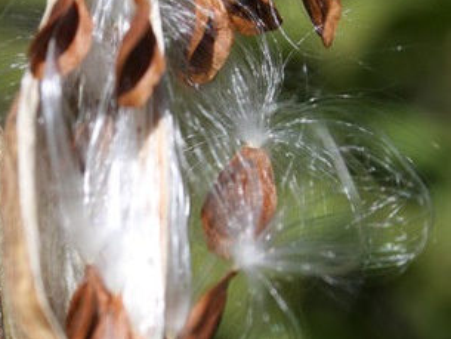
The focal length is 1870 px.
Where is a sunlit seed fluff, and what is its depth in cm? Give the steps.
Pixel: (312, 178)
Opposite edges: (212, 86), (401, 267)
Apparent span = sqrt((401 - 212)**2 + (267 - 86)**2) = 262 px
Physical span ~ 2.1 cm
Depth = focal length * physical span / apparent span = 1870 * 2.1 / 262 = 15.0 cm
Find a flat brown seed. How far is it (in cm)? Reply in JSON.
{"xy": [240, 200], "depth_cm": 14.0}
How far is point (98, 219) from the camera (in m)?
0.131
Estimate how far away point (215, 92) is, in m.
0.145
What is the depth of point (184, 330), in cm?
12.8
